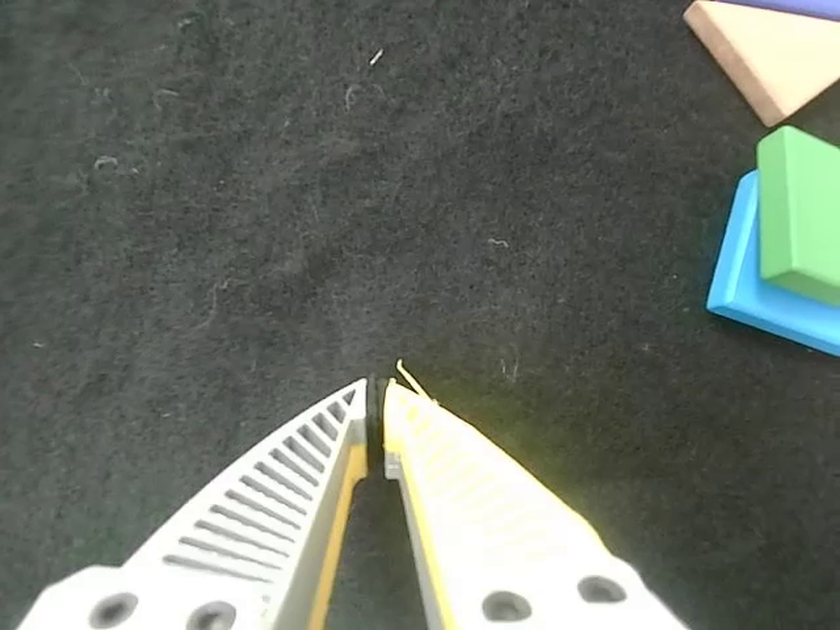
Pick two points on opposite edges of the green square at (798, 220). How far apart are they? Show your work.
True size ≈ 3.6 cm
Endpoints: (798, 130), (798, 293)
Size in the image = 293 − 130 = 163 px
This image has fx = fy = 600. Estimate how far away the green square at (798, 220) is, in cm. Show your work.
Distance from the camera = focal length × true size ÷ size in the image = 600 × 3.6 ÷ 163 = 13.3 cm
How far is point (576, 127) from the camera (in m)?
0.144
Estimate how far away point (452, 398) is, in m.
0.137
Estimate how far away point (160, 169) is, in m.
0.142
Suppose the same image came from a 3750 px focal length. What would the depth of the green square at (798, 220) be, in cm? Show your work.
Distance from the camera = focal length × true size ÷ size in the image = 3750 × 3.6 ÷ 163 = 82.8 cm
